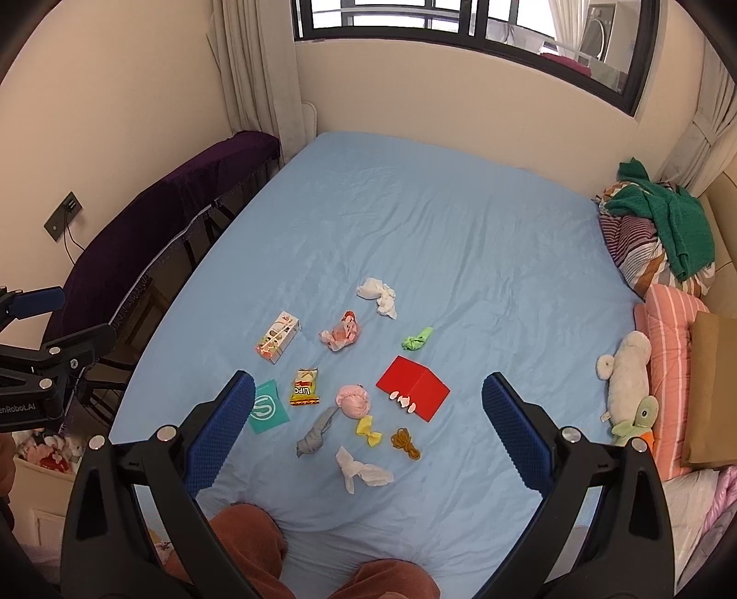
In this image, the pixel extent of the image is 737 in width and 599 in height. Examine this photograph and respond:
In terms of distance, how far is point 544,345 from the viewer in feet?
2.04

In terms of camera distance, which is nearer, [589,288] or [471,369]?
[471,369]

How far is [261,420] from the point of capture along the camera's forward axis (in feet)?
1.80

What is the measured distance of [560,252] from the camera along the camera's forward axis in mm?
788

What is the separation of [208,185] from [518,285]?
1.12 meters

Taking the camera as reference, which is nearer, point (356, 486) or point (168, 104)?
point (356, 486)

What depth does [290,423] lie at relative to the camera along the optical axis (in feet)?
1.80

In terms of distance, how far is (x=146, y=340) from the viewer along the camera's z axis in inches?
41.80

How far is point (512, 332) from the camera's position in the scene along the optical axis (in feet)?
2.12

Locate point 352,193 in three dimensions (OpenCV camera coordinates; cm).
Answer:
(-5.4, -35.6, 93.1)

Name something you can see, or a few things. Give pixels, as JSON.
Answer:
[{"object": "brown rubber-band coil", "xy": [406, 441]}]

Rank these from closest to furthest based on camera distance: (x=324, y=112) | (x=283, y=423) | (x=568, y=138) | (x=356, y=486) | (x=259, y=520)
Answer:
(x=259, y=520) → (x=356, y=486) → (x=283, y=423) → (x=568, y=138) → (x=324, y=112)

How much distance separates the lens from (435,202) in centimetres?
89.8

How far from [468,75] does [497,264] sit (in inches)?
31.48

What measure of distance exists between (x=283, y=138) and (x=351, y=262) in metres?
0.84

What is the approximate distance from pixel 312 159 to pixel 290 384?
917 millimetres

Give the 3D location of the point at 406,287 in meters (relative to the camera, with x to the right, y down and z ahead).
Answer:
(0.100, -0.024, 0.720)

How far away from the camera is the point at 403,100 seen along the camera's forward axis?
3.333ft
